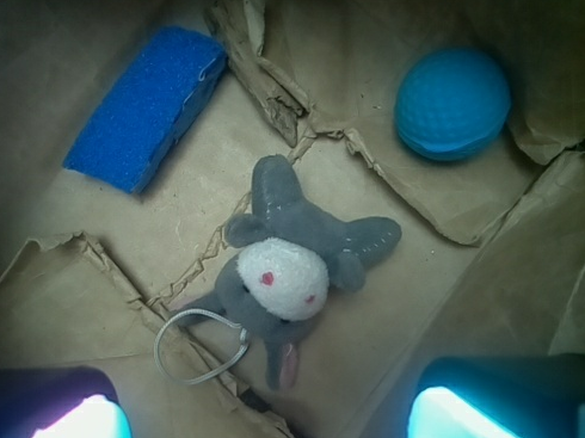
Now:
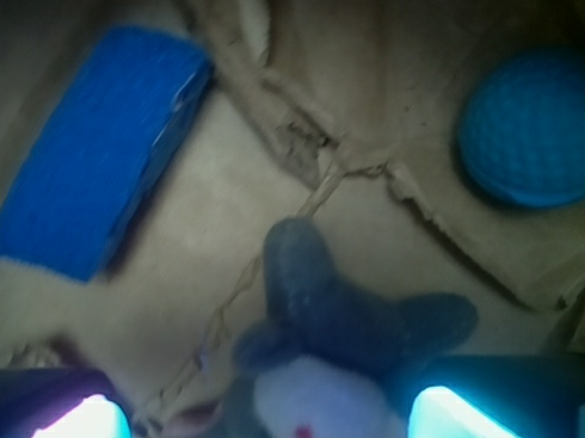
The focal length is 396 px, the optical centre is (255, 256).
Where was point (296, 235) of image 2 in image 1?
[274, 165]
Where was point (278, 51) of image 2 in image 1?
[271, 49]
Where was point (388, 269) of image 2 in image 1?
[344, 207]
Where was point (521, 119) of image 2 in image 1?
[424, 92]
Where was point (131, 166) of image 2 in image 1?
[169, 114]
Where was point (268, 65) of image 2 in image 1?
[262, 55]
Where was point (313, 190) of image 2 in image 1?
[293, 147]
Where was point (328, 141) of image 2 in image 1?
[304, 112]
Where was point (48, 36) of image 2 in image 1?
[120, 29]
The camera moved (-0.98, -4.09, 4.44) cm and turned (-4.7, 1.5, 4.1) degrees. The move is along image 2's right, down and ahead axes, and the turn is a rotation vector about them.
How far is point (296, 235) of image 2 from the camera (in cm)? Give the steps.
Match in image 1: (274, 165)
Lens distortion: small
Corrected for the turn = (274, 165) rotated by (4.7, -1.5, -4.1) degrees = (256, 129)
Parallax in y = 129 - 235 = -106 px
Pixels from centre = 129 - 256 = -127 px
Depth = (focal length × move down - pixels from centre × move ahead) / parallax = (396 × (-4.09) - (-127) × 4.44) / (-106) = (-1619.64 - (-563.88)) / (-106) = -1055.76 / (-106) = 10.0 cm
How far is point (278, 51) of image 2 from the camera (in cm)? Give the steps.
Match in image 1: (271, 49)
Lens distortion: small
Corrected for the turn = (271, 49) rotated by (4.7, -1.5, -4.1) degrees = (244, 5)
Parallax in y = 5 - 51 = -46 px
Pixels from centre = 5 - 256 = -251 px
Depth = (focal length × move down - pixels from centre × move ahead) / parallax = (396 × (-4.09) - (-251) × 4.44) / (-46) = (-1619.64 - (-1114.44)) / (-46) = -505.2 / (-46) = 11.0 cm
